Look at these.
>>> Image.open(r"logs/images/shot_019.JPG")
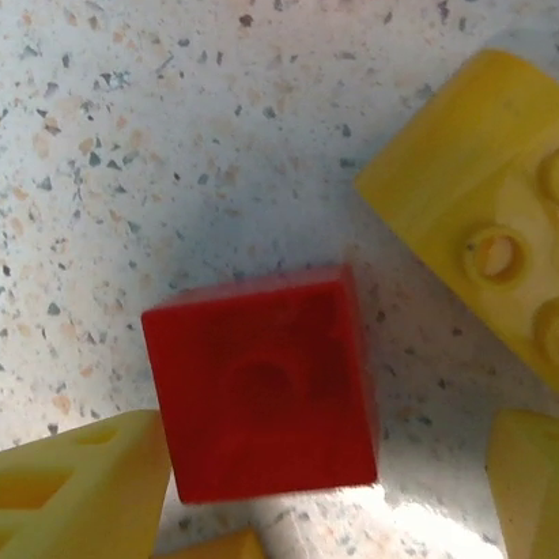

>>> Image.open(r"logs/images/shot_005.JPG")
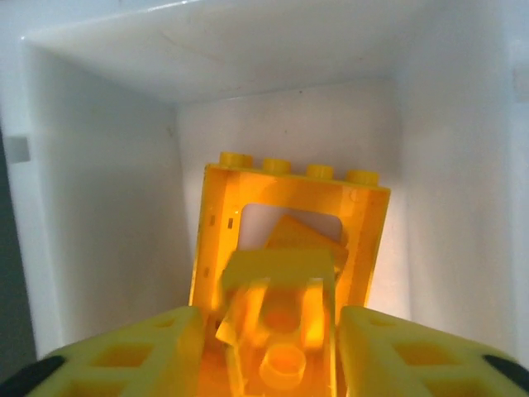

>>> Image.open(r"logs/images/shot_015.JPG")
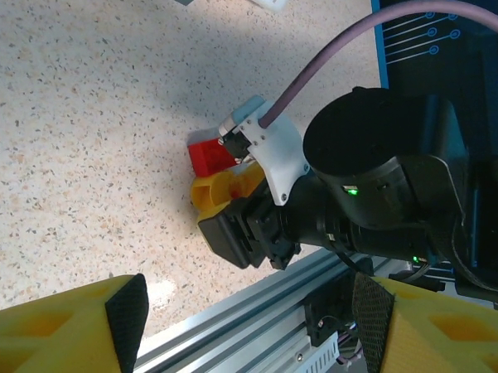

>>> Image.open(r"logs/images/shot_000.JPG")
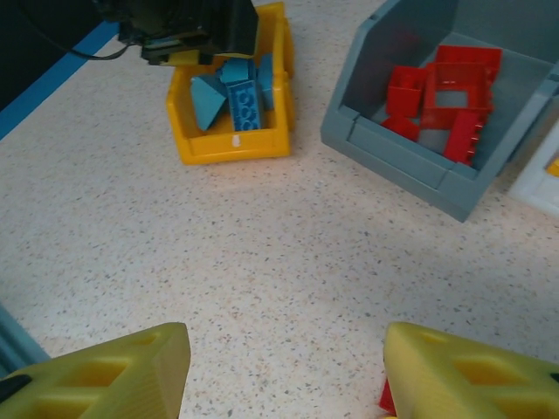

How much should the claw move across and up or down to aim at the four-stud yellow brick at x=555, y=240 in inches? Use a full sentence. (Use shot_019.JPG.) The planar move that aligns the end effector with the four-stud yellow brick at x=555, y=240 is 1.3 inches right and 1.5 inches up.
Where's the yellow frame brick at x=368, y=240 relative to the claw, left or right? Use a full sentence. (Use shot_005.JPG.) To grasp the yellow frame brick at x=368, y=240, the jaws have to slide right.
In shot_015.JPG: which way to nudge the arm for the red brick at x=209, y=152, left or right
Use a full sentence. Horizontally, the red brick at x=209, y=152 is offset from the gripper to the left.
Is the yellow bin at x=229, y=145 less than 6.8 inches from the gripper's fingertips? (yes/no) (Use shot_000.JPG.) no
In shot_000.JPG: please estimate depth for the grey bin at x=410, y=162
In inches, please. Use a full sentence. The grey bin at x=410, y=162 has a depth from the camera of 11.2 inches.
